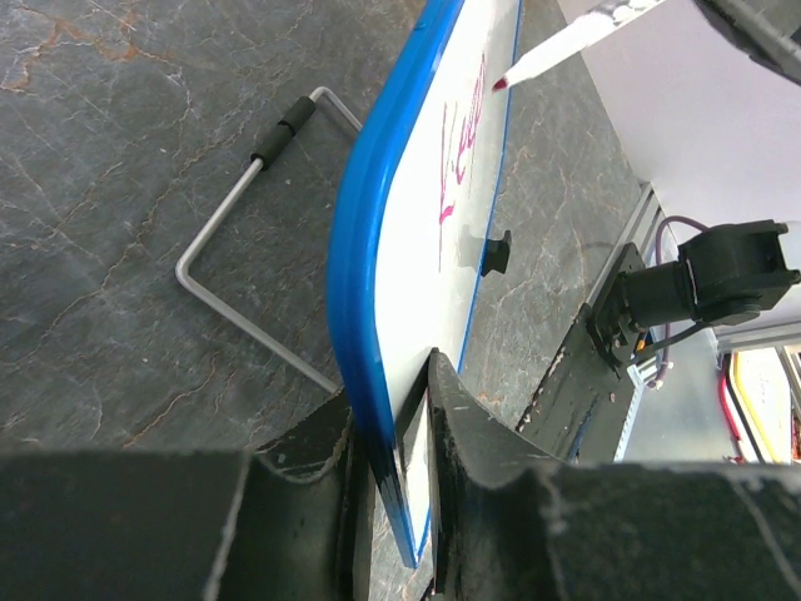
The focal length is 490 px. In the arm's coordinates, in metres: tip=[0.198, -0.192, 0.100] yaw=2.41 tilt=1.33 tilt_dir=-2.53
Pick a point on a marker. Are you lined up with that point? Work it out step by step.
Marker: pixel (541, 55)
Going straight down, the gripper lands at: (257, 405)
Gap right in the image: about 0.021 m
Gap up in the image: about 0.101 m
Image right, in the arm's axes = (cos(yaw), sin(yaw)) = (cos(2.41), sin(2.41)) = (-0.744, 0.668)
Image up, in the arm's axes = (-sin(yaw), cos(yaw)) = (-0.668, -0.744)
Move = gap right * image right + gap up * image up = 0.021 * (-0.744, 0.668) + 0.101 * (-0.668, -0.744) = (-0.083, -0.061) m
New position = tip + move = (0.198, -0.192) + (-0.083, -0.061) = (0.115, -0.253) m
Length of the move = sqrt((-0.083)^2 + (-0.061)^2) = 0.103 m
Lined up (within 0.02 m)? 0.103 >= 0.02, so no
